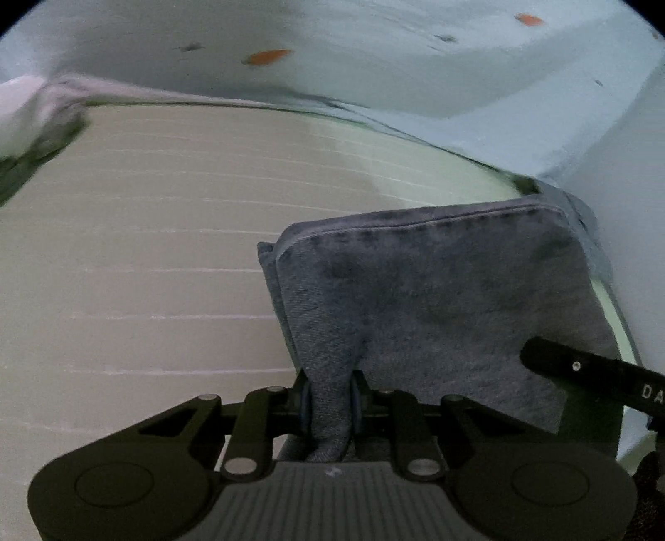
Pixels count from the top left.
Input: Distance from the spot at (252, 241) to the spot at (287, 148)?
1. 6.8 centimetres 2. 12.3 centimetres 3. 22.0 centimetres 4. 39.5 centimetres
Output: 3
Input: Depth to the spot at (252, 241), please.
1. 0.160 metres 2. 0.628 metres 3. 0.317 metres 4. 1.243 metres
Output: 3
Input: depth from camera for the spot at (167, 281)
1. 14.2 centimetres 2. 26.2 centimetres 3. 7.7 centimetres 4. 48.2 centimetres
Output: 2
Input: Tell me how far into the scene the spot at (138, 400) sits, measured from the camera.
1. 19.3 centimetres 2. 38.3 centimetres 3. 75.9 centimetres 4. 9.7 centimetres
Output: 1
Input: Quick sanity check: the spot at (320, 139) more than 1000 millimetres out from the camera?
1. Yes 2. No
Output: 2
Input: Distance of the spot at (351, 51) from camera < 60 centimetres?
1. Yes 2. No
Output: 1
